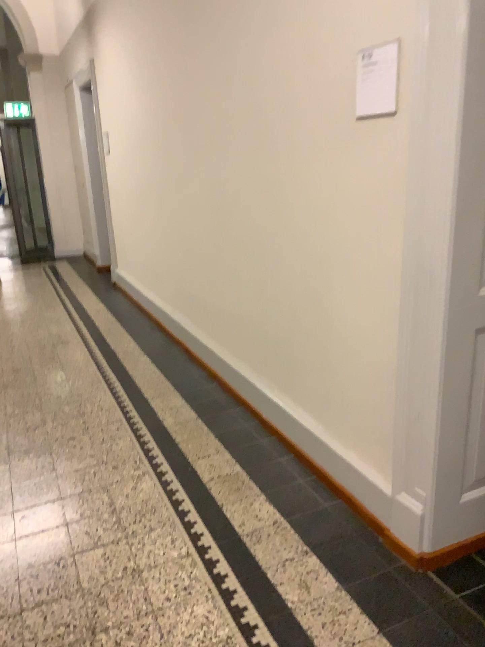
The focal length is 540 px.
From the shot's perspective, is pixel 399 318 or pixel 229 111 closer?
pixel 399 318

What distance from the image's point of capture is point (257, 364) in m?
3.01

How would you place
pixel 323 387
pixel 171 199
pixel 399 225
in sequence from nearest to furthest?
pixel 399 225
pixel 323 387
pixel 171 199

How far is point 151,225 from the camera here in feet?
15.4

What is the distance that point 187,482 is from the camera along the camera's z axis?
2443 millimetres

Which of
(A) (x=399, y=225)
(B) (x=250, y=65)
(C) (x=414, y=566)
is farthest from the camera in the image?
(B) (x=250, y=65)

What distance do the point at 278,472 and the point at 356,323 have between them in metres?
0.87

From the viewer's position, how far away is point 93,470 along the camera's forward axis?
2.59 m

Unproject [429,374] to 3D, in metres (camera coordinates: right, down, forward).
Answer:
(0.61, 0.19, 1.74)

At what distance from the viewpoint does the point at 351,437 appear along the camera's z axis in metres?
2.22

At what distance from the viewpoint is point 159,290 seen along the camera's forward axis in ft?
15.9

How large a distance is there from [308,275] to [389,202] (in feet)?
2.04

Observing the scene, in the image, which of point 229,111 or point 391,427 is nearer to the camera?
point 391,427

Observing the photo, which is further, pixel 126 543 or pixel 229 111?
pixel 229 111

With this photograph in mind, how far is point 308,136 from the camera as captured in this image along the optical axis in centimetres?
221

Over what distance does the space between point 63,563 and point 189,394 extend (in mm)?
1491

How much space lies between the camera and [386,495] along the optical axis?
6.56ft

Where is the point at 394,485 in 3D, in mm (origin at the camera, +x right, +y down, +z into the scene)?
(552, 610, 1934)

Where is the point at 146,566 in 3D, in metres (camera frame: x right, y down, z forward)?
(-0.35, 0.91, 1.96)

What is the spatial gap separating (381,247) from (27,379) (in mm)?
2749

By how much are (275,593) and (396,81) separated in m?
1.71

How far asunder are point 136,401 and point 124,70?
10.2ft

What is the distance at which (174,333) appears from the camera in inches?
176
